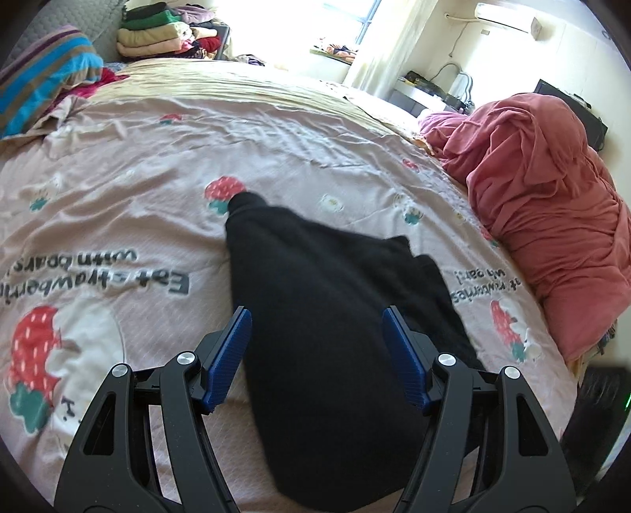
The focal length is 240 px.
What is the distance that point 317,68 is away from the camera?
2.091 metres

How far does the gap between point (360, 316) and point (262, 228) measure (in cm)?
10.3

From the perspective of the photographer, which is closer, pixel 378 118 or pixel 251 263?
pixel 251 263

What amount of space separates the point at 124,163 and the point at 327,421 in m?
0.380

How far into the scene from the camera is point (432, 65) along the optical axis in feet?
7.109

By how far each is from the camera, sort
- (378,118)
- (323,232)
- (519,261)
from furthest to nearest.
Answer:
(378,118)
(519,261)
(323,232)

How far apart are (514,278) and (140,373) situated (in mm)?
555

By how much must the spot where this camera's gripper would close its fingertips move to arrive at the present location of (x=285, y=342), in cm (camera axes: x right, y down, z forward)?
(-1.7, 1.8, 0.4)

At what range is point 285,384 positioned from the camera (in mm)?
120

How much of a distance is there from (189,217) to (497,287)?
1.608 feet

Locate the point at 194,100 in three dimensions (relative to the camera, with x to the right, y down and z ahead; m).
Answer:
(-0.267, -0.336, 0.413)

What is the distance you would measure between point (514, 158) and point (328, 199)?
45.5 cm

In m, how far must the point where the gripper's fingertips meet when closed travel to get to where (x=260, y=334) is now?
0.038

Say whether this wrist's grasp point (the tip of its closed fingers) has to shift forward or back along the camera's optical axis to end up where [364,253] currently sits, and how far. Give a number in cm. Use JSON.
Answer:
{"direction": "forward", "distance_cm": 8.4}

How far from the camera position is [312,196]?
335 mm

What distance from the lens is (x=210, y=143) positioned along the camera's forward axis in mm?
343

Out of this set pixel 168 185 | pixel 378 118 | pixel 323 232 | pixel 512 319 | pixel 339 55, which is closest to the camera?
pixel 323 232

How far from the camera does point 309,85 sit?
1023 mm

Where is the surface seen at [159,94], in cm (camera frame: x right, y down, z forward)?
(-42.9, -43.3, 46.1)

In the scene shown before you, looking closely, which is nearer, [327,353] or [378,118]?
[327,353]

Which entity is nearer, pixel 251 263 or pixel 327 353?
pixel 327 353

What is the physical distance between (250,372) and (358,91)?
5.657ft

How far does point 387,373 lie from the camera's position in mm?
128

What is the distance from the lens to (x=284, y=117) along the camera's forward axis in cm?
50.1

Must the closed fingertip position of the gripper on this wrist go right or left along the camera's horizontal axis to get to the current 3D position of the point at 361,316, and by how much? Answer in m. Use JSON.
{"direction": "right", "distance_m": 0.031}

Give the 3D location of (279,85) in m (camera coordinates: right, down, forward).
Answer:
(-0.148, -0.679, 0.821)

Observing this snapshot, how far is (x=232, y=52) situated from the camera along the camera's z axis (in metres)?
1.663
